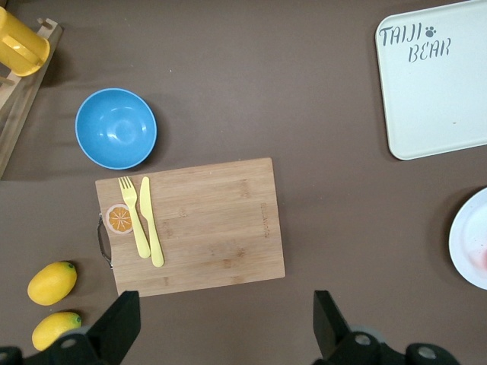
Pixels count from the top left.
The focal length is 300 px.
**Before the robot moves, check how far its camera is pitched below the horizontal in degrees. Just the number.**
83

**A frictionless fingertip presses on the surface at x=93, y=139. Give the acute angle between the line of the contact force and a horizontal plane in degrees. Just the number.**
40

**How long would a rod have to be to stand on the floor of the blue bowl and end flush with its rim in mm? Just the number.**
40

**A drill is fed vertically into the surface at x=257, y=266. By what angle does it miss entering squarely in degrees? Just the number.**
1

